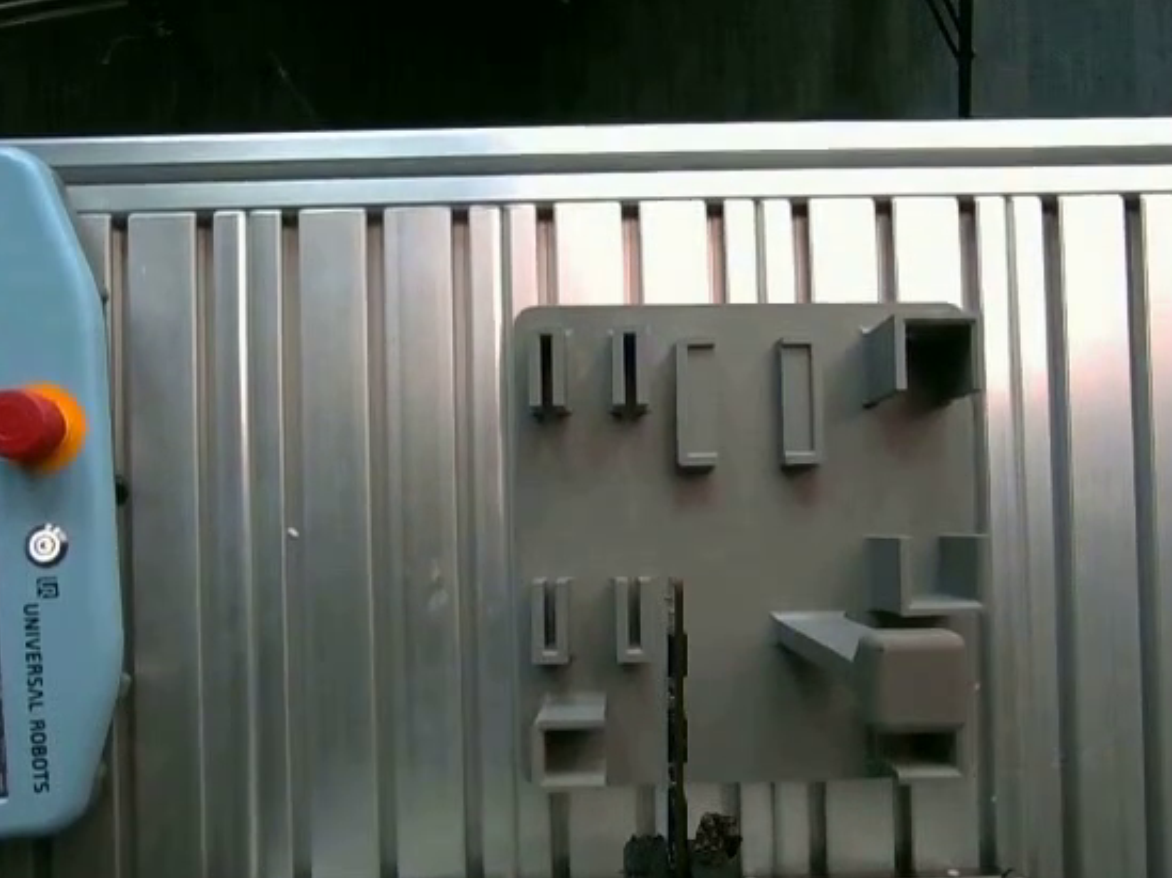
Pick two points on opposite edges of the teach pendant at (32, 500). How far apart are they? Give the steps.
Physical size ≈ 28.6 cm
Edge pixels: (32, 157), (32, 834)
Apparent size = 834 - 157 = 677 px
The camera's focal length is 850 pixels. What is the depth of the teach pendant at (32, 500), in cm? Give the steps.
Depth = focal length · physical size / apparent size = 850 · 28.6 / 677 = 35.9 cm
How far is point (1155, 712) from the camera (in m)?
0.39
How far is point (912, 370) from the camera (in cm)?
38.7
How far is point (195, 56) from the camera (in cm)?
122.9
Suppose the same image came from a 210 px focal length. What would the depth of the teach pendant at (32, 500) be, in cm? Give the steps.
Depth = focal length · physical size / apparent size = 210 · 28.6 / 677 = 8.9 cm
